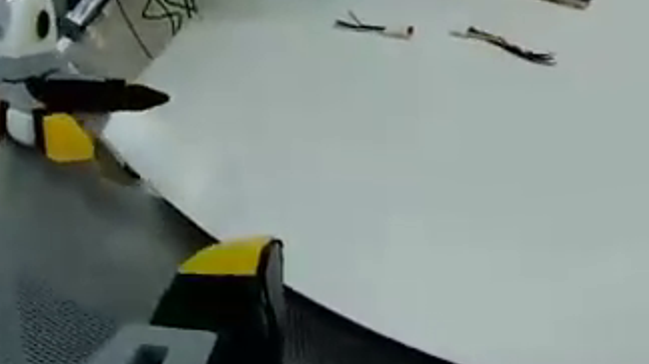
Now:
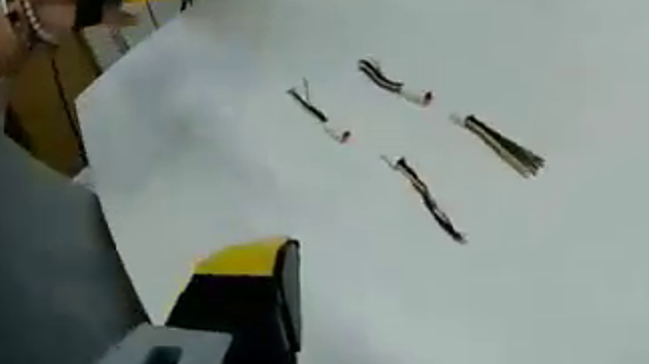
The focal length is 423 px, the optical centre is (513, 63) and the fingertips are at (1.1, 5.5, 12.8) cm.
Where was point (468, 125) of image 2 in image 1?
out of view
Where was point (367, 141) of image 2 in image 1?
[431, 27]
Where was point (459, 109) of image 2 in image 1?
out of view
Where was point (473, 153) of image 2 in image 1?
[532, 6]
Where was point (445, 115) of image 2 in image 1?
out of view
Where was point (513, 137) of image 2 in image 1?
out of view
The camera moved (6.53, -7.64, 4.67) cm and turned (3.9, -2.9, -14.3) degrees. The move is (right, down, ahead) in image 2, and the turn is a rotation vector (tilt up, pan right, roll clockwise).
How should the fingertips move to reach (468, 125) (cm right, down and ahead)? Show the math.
Same point in image 1: out of view, so can't triangulate
Estimated depth ≈ 30.0 cm
Right of the camera = (x - centre x) * depth / focal length = (468 - 513) * 30.0 / 423 = -3.2 cm
Down from the camera = (y - centre y) * depth / focal length = (125 - 63) * 30.0 / 423 = 4.4 cm
Offset = (right, down, depth) - fingertips = (-3.2, 4.4, 30.0) - (1.1, 5.5, 12.8) = (-4.3, -1.1, 17.2) cm
Between the fingers? no
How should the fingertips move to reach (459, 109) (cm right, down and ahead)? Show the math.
Same point in image 1: out of view, so can't triangulate
Estimated depth ≈ 31.6 cm
Right of the camera = (x - centre x) * depth / focal length = (459 - 513) * 31.6 / 423 = -4.0 cm
Down from the camera = (y - centre y) * depth / focal length = (109 - 63) * 31.6 / 423 = 3.4 cm
Offset = (right, down, depth) - fingertips = (-4.0, 3.4, 31.6) - (1.1, 5.5, 12.8) = (-5.1, -2.1, 18.8) cm
Between the fingers? no
